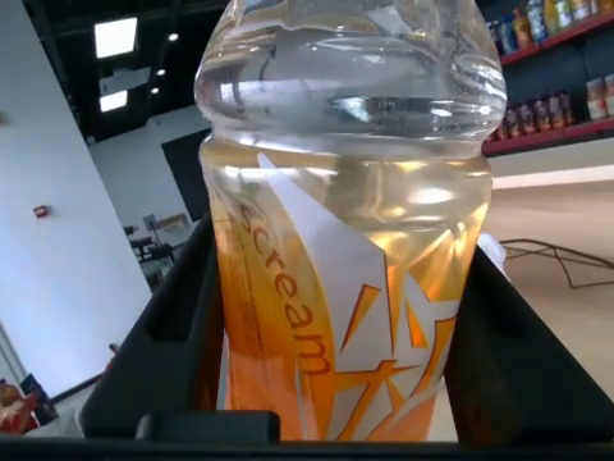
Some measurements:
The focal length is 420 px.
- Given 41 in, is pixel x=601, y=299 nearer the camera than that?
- yes
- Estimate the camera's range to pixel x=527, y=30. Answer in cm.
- 190.4 cm, roughly.
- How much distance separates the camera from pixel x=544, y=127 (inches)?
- 74.7 in.
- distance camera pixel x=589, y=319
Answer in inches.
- That's 21.0 in.
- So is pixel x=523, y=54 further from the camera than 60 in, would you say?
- yes
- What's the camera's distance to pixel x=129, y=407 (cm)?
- It's roughly 6.5 cm from the lens.
